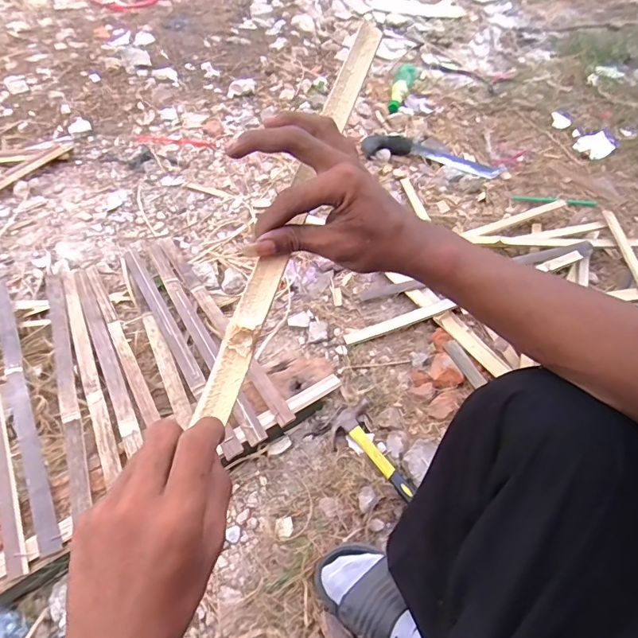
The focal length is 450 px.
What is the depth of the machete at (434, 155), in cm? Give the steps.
Opposite edges: (361, 141), (505, 168)
Physical size: about 39.7 cm
Apparent size = sqrt((505 - 361)^2 + (168 - 141)^2) = 147 px
Depth = focal length * physical size / apparent size = 450 * 39.7 / 147 = 121.5 cm
